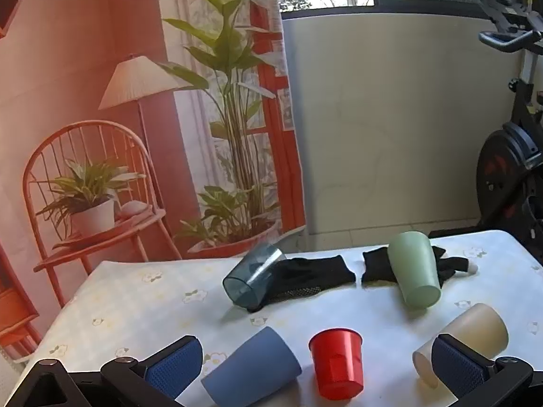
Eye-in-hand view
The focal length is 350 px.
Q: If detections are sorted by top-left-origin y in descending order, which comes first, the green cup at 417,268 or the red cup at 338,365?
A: The red cup
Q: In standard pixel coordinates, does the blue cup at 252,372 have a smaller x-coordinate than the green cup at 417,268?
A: Yes
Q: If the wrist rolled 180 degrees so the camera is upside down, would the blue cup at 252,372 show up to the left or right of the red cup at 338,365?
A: Right
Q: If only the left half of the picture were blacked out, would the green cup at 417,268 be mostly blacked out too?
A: No
